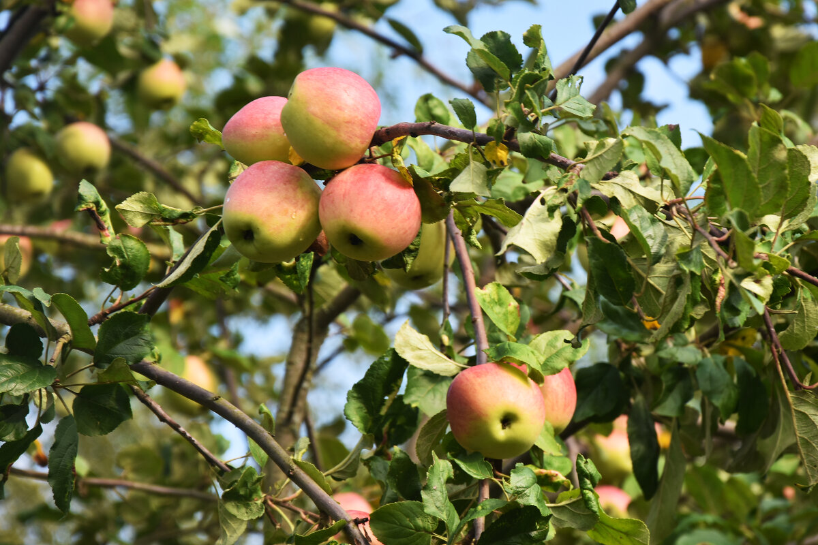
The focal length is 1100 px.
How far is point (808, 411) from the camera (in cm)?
72.8
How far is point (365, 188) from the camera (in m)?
0.65
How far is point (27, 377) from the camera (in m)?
0.64
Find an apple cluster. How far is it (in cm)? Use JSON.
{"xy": [298, 200], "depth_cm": 66.8}
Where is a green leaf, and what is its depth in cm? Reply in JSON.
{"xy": [643, 446], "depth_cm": 82.3}
